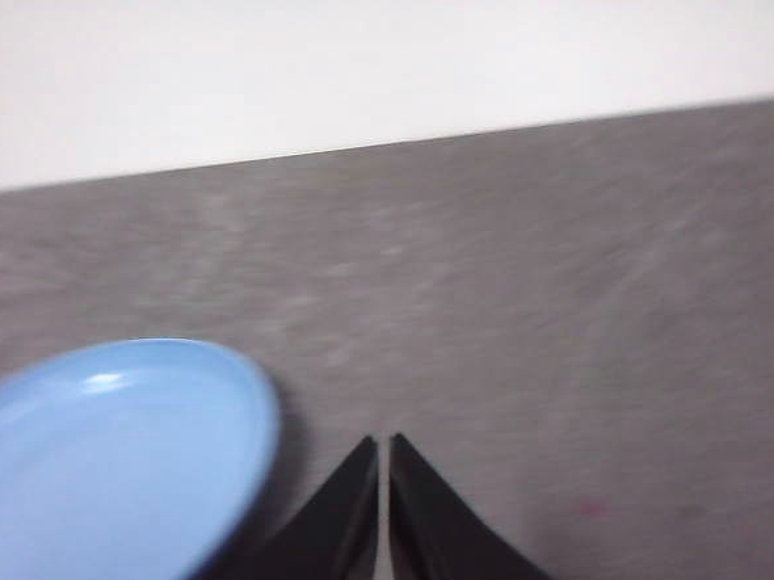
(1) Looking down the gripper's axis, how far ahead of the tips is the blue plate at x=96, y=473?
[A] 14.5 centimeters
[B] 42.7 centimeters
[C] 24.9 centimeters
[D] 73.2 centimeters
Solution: [A]
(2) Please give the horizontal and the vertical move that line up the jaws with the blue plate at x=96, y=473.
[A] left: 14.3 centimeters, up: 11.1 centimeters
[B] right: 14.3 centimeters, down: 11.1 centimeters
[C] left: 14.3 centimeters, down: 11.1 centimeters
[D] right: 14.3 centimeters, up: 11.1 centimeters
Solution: [C]
